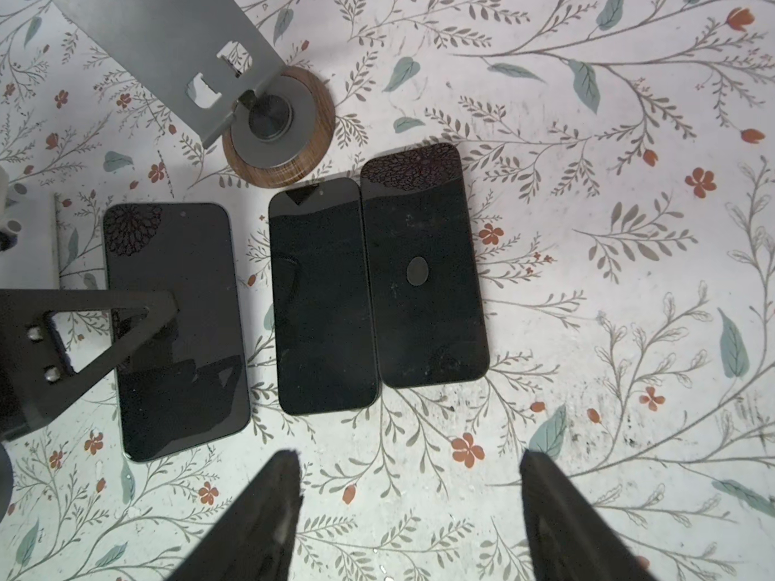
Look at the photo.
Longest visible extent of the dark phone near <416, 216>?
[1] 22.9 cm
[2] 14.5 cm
[2]
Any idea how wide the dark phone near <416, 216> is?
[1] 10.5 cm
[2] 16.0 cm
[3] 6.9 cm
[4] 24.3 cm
[3]
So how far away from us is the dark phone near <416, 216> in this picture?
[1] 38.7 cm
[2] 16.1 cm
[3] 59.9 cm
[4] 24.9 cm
[4]
